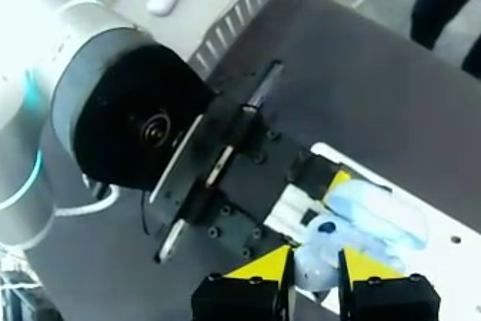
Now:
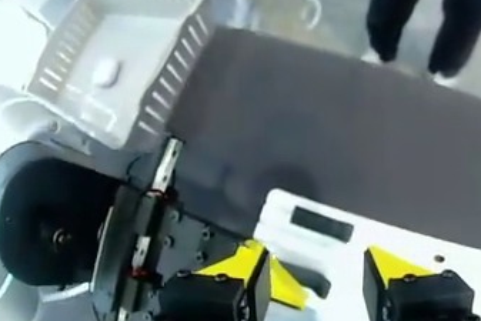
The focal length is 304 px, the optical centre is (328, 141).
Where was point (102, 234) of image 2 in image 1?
[180, 143]
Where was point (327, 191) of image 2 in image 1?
[367, 155]
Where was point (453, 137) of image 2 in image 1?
out of view
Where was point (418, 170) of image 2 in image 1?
[452, 155]
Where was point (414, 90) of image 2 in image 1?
[456, 82]
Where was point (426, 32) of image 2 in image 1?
[464, 35]
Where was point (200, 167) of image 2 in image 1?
hidden
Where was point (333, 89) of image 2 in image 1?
[388, 64]
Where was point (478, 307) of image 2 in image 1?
[479, 293]
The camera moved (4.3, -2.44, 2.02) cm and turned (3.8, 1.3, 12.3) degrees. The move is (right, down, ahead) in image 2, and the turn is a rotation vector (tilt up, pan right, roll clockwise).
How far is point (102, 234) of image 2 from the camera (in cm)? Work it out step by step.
Same point in image 1: (180, 143)
Lens distortion: too large to triangulate
Depth by eye ≈ 12.4 cm
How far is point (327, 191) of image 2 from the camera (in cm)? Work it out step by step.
Same point in image 1: (367, 155)
Lens distortion: small
Without the rotation = (367, 155) rotated by (-3.8, -1.3, -12.3) degrees = (364, 167)
Shift in x = 364 − 327 = 37 px
Pixels from centre = 364 − 328 = 36 px
Depth = (focal length × move right − pixels from centre × move ahead) ÷ shift = (304 × 4.3 − 36 × 2.02) ÷ 37 = (1307.2 − 72.72) ÷ 37 = 1234.48 ÷ 37 = 33.4 cm
